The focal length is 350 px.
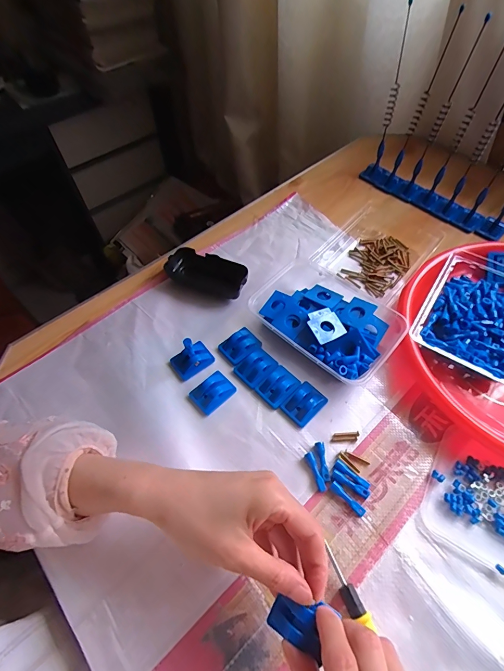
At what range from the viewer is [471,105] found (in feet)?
1.55

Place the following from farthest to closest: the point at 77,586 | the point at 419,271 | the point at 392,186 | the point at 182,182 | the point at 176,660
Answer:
the point at 182,182 → the point at 392,186 → the point at 419,271 → the point at 77,586 → the point at 176,660

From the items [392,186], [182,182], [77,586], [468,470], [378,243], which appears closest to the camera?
[77,586]

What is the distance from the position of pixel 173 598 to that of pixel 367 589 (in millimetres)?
164

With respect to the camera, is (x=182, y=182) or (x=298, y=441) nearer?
(x=298, y=441)

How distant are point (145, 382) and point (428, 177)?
529 mm

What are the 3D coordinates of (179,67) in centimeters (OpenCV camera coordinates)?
(-21.9, -80.9, 106.2)

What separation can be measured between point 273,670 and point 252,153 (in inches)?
37.04

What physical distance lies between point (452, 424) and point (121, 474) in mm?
329

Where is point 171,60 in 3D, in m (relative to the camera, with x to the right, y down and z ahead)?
(-0.238, -0.807, 1.034)

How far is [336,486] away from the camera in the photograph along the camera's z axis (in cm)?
33.6

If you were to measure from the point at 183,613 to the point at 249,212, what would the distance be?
0.52 metres

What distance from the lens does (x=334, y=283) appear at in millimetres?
486

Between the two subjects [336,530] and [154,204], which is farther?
[154,204]

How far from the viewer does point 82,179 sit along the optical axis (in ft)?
3.57

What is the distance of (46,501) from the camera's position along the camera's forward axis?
26.2 centimetres

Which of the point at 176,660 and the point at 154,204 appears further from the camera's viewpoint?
the point at 154,204

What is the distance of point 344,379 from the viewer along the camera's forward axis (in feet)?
1.21

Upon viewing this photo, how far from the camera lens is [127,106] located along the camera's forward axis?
1047mm

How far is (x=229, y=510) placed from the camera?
24.5 cm

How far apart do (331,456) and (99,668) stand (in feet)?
0.84

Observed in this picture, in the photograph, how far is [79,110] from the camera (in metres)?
0.96

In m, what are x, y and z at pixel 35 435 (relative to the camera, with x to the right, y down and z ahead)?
(-0.175, 0.081, 0.286)
